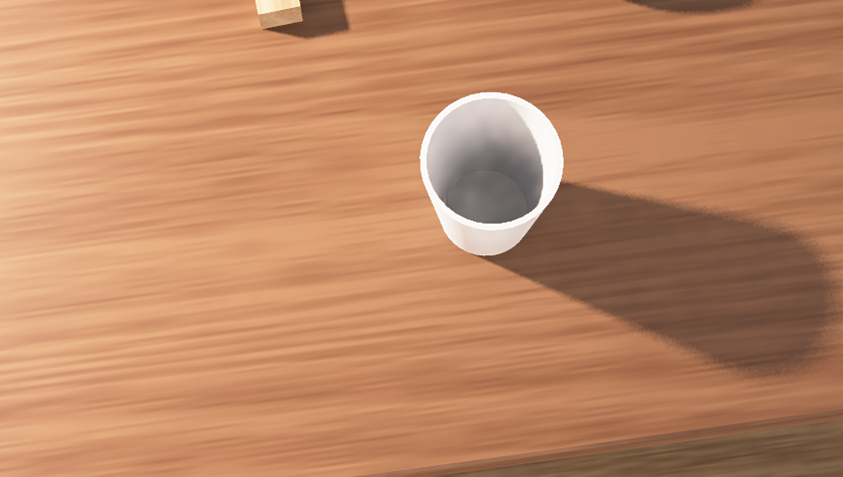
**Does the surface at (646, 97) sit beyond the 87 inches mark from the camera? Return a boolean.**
False

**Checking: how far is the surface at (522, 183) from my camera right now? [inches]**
Relative to the camera, the surface at (522, 183) sits at a depth of 45.9 inches.

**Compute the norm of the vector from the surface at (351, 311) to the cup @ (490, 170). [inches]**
A straight line from the surface at (351, 311) to the cup @ (490, 170) would be 4.3 inches long.

